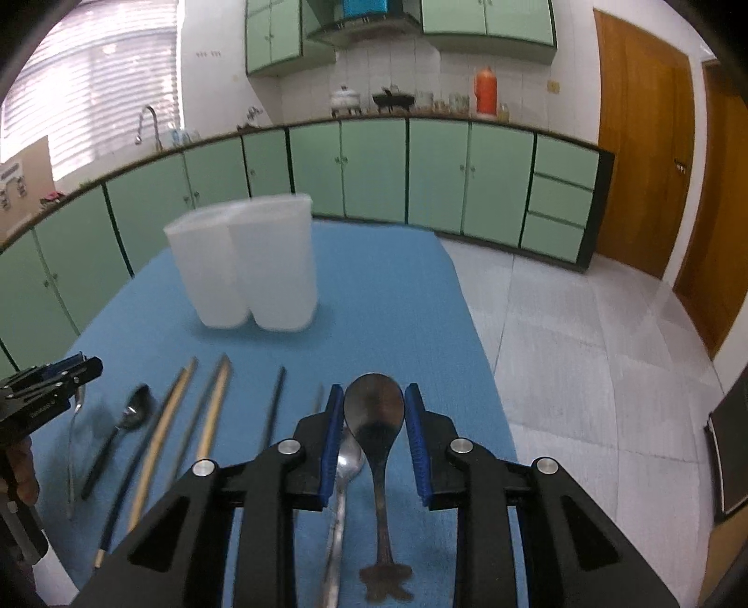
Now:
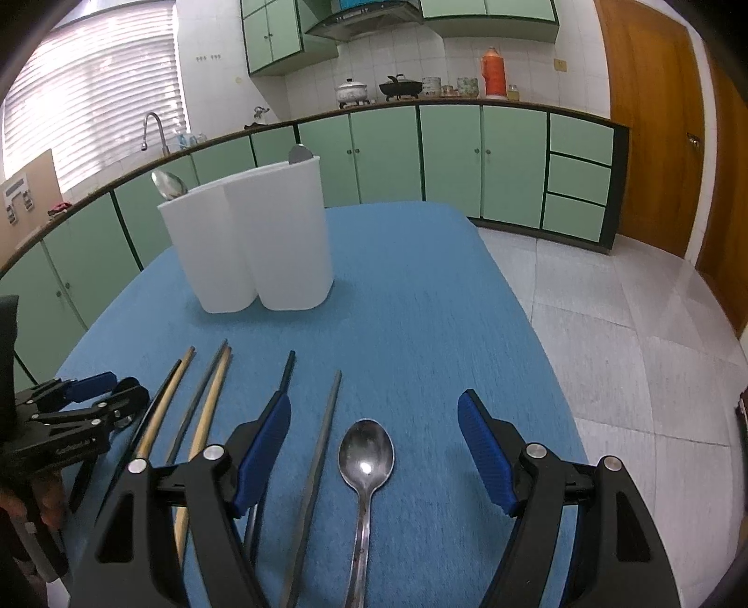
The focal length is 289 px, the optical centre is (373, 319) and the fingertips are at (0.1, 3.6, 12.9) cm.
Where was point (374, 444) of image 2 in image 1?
[347, 441]
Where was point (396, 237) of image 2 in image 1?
[373, 265]
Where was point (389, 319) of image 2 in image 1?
[362, 342]
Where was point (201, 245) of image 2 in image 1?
[204, 270]
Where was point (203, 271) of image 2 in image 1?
[205, 292]
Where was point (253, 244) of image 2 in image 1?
[250, 274]
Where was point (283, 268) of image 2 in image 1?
[276, 295]
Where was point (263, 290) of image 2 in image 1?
[257, 311]
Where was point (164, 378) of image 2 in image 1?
[169, 384]
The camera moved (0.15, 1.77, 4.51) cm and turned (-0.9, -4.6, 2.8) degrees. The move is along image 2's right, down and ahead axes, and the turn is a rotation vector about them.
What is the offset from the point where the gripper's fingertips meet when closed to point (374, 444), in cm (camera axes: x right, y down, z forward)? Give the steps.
Same point in image 1: (347, 441)
Lens distortion: small
Corrected for the turn = (347, 441) rotated by (0.9, 4.6, -2.8) degrees = (376, 436)
Shift in y = 436 − 444 = -8 px, too small to triangulate
Estimated depth ≈ 13.4 cm
Right of the camera ≈ 0.0 cm
Down from the camera ≈ 6.2 cm
From the fingertips = (right, down, depth) − fingertips = (0.0, 6.2, 13.4) − (0.1, 3.6, 12.9) = (-0.1, 2.6, 0.5) cm
If I closed now, would that point be between the fingertips? no
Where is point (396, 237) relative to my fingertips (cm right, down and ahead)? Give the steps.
Same point in image 1: (373, 265)
Lens distortion: too large to triangulate
Estimated depth ≈ 34.3 cm
Right of the camera ≈ 2.8 cm
Down from the camera ≈ -10.1 cm
From the fingertips = (right, down, depth) − fingertips = (2.8, -10.1, 34.3) − (0.1, 3.6, 12.9) = (2.7, -13.7, 21.4) cm
If I closed now, would that point be between the fingertips? no
